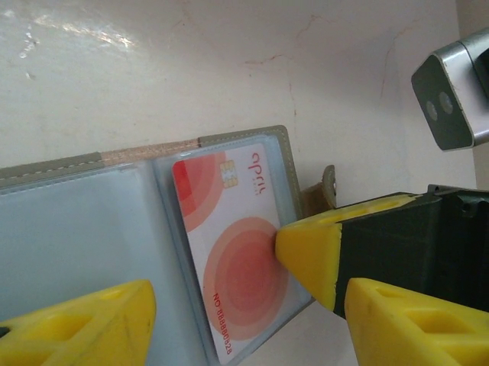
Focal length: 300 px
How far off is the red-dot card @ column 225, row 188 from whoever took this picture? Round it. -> It's 5 in away.
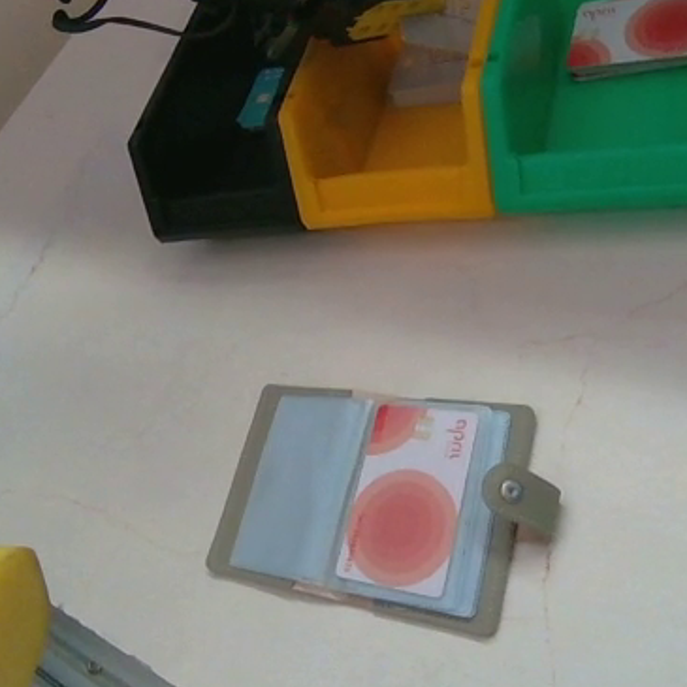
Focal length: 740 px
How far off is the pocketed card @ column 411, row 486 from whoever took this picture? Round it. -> It's 14 in away.
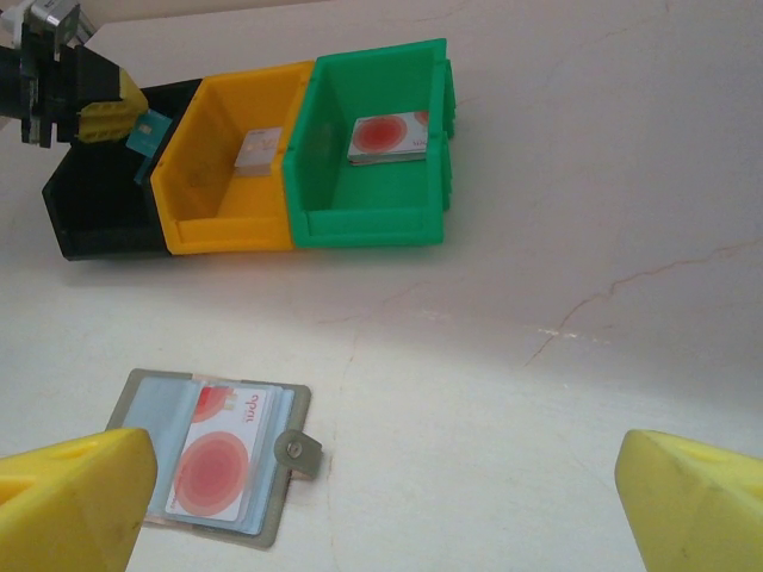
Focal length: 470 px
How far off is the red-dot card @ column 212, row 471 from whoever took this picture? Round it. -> It's 12 in away.
